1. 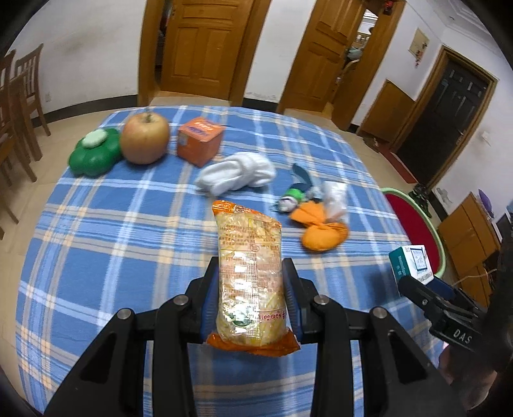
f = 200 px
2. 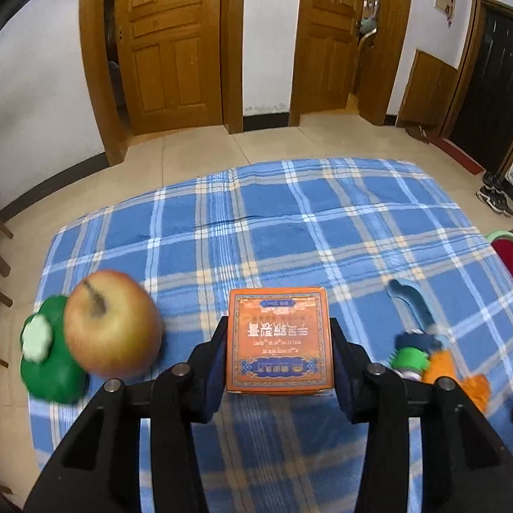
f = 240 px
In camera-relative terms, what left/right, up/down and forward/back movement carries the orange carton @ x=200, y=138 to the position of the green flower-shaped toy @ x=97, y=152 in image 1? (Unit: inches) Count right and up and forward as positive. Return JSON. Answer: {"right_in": -5.4, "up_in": -0.4, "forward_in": -1.2}
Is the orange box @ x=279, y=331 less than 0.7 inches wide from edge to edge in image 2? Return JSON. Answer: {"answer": false}
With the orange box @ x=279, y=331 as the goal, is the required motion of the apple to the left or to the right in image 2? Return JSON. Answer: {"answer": "right"}
